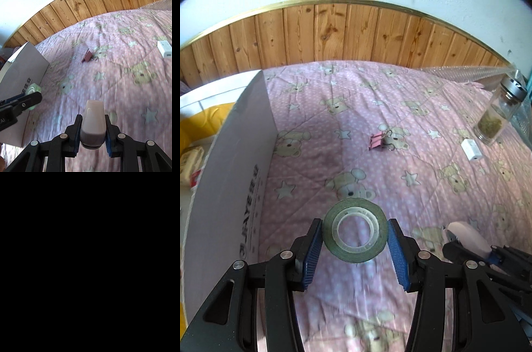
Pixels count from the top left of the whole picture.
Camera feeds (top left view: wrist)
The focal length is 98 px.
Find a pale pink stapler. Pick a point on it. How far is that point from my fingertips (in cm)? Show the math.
Where the fingertips would meet: at (93, 119), depth ≈ 12.9 cm
Pale pink stapler: at (94, 118), depth ≈ 9.7 cm
Forward = object depth - fingertip depth = 9.7 - 12.9 = -3.2 cm
Right of the fingertips ≈ 0.1 cm
Down from the fingertips ≈ -1.0 cm
Distance = √(forward² + right² + down²) = √((-3.2)² + 0.1² + (-1.0)²) = 3.4 cm
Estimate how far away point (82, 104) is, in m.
0.188
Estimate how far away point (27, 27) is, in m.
0.474
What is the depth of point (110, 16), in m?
0.365
